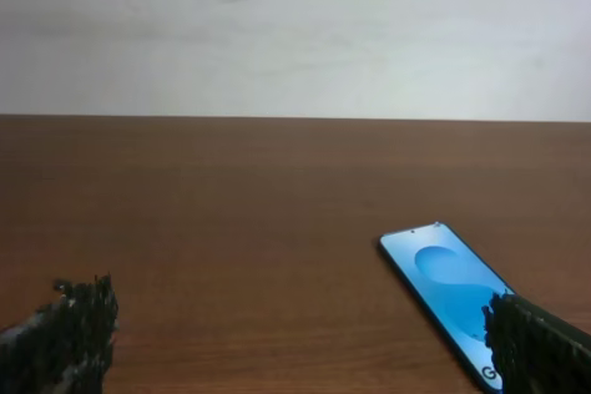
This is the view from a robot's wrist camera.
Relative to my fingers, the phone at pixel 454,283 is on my right.
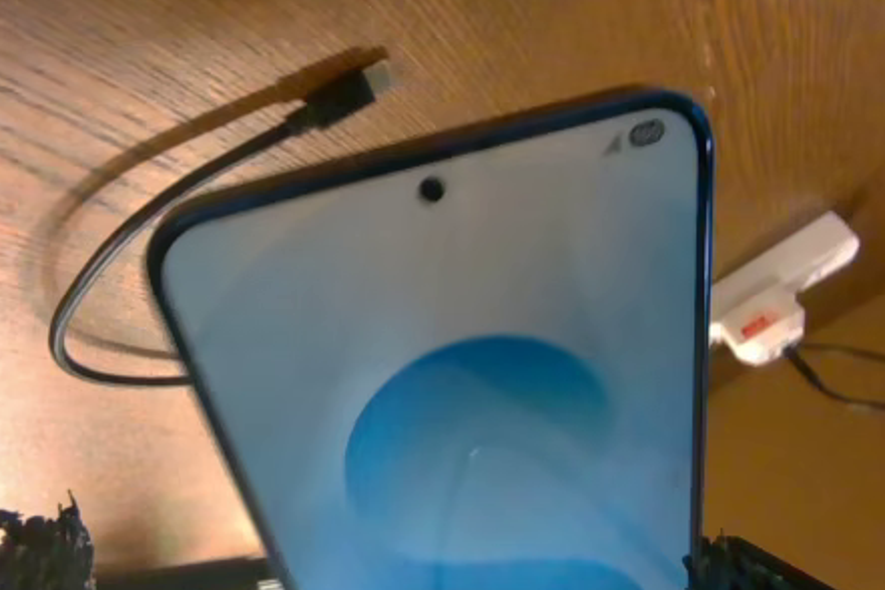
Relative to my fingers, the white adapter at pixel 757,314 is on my right.
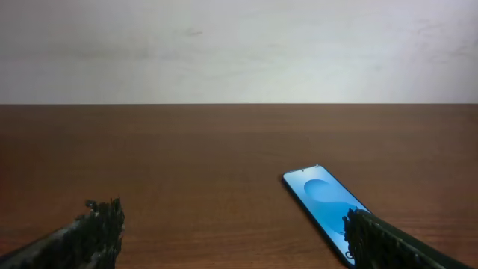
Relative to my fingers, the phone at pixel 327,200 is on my right.
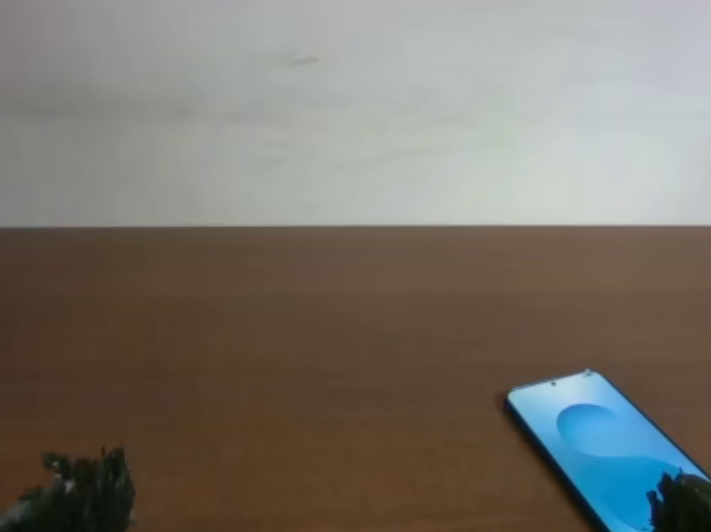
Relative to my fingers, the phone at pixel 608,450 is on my right.
